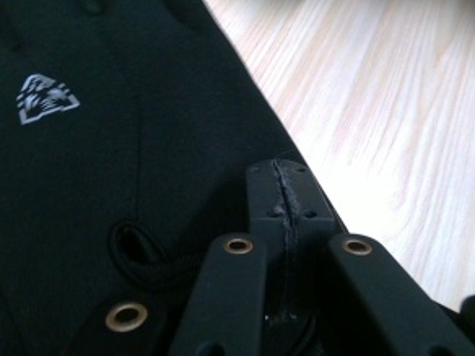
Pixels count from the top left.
the small grey logo located at (46, 98) measured width:
0.015 metres
